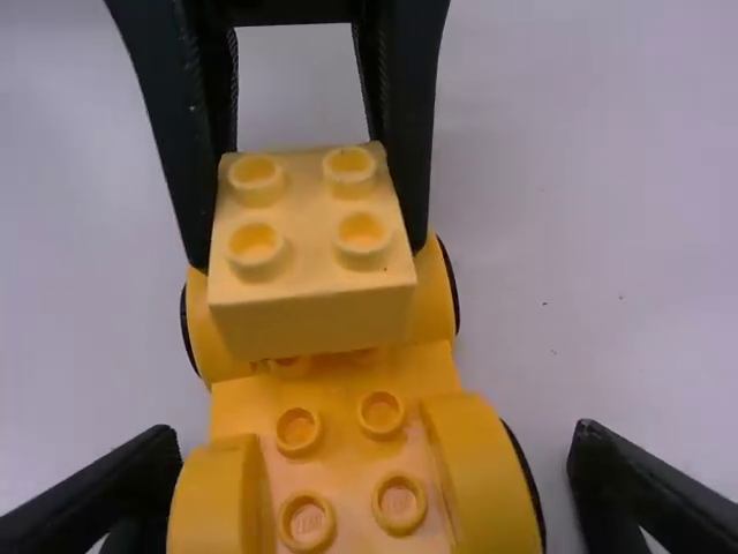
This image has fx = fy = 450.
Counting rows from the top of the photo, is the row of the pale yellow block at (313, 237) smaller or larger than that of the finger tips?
smaller
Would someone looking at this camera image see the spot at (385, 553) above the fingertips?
no
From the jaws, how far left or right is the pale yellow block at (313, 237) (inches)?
left: 0.4 inches
